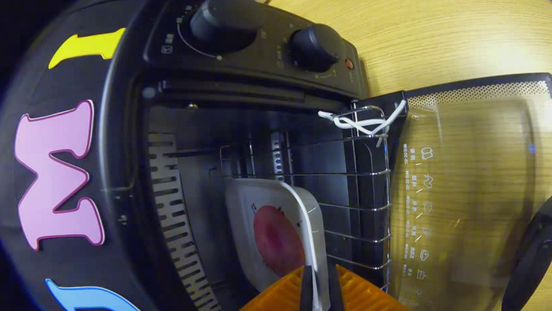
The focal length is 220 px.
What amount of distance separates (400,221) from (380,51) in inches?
7.27

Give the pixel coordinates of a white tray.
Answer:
[313, 225]

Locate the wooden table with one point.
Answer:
(455,14)

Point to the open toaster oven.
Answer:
(246, 150)

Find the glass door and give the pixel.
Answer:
(475,197)

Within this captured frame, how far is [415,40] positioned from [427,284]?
0.262m

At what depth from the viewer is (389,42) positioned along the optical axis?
0.547ft

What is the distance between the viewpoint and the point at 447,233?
119 millimetres

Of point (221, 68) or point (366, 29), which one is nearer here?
point (221, 68)

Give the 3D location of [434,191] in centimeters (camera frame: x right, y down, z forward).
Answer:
(11.8, 3.0, 13.2)

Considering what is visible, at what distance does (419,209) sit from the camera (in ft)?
0.459

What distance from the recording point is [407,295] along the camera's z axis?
0.441 ft

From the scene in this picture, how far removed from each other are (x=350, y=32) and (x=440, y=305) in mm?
339

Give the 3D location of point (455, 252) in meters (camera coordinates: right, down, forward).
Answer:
(0.137, 0.086, 0.111)

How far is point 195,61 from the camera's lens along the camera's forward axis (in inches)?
3.47

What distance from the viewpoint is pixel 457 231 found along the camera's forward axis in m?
0.112

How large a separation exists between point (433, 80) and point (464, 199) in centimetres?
11.6

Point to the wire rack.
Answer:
(354, 197)

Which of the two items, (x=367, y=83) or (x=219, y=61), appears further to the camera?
(x=367, y=83)

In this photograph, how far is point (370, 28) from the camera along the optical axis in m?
0.181

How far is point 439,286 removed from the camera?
113 mm

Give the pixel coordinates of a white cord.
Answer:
(361,126)
